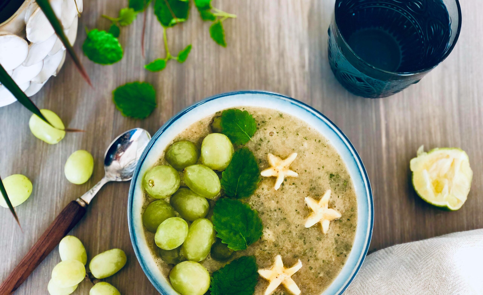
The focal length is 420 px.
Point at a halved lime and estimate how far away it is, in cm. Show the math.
Pixel: (442, 176)
Edges: (418, 149), (464, 202)
Size in the image = √((464 - 418)² + (202 - 149)²) = 70 px
Actual size ≈ 4.8 cm
Distance from the camera = focal length × actual size / size in the image = 420 × 4.8 / 70 = 28.8 cm
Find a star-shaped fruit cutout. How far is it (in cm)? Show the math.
Pixel: (321, 212)
Edges: (324, 233), (325, 191)
Size in the image = √((325 - 324)² + (233 - 191)²) = 42 px
Actual size ≈ 2.5 cm
Distance from the camera = focal length × actual size / size in the image = 420 × 2.5 / 42 = 25.0 cm
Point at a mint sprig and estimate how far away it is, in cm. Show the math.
Pixel: (236, 223)
Edges: (216, 201), (254, 242)
Size in the image = √((254 - 216)² + (242 - 201)²) = 56 px
Actual size ≈ 3.2 cm
Distance from the camera = focal length × actual size / size in the image = 420 × 3.2 / 56 = 24.0 cm
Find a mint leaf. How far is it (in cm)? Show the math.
Pixel: (241, 175)
Edges: (234, 197), (248, 148)
Size in the image = √((248 - 234)² + (197 - 148)²) = 51 px
Actual size ≈ 3.1 cm
Distance from the camera = focal length × actual size / size in the image = 420 × 3.1 / 51 = 25.5 cm
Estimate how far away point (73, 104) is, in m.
0.303
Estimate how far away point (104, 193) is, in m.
0.293
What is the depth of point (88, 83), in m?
0.306
